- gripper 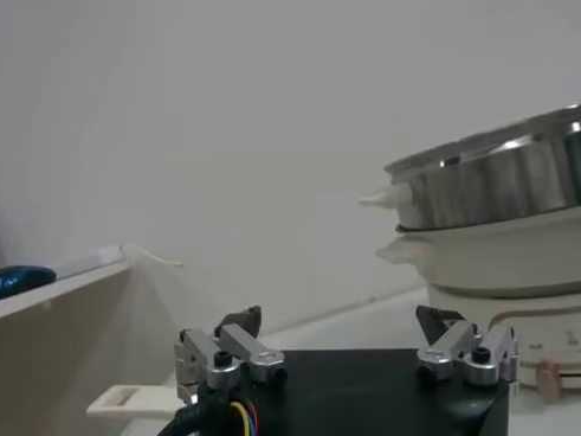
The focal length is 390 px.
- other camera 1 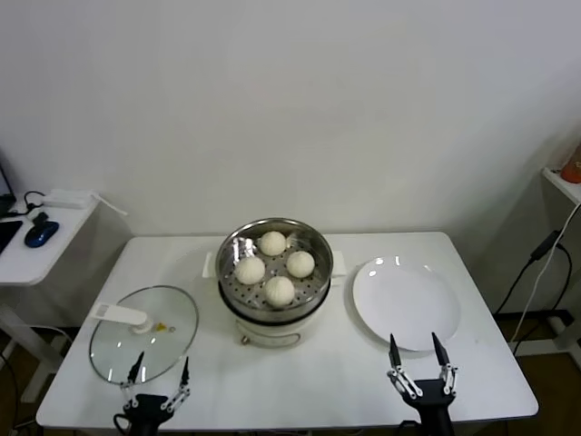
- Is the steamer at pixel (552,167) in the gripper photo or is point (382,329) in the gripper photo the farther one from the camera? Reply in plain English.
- Of the steamer at pixel (552,167) in the gripper photo and point (382,329) in the gripper photo, the more remote from the camera is point (382,329) in the gripper photo.
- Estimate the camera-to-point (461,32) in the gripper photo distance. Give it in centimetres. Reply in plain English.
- The range from the camera to point (461,32) in the gripper photo is 71.4 centimetres.
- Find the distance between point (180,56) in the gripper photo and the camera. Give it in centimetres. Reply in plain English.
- From the lens, point (180,56) in the gripper photo is about 76.6 centimetres away.
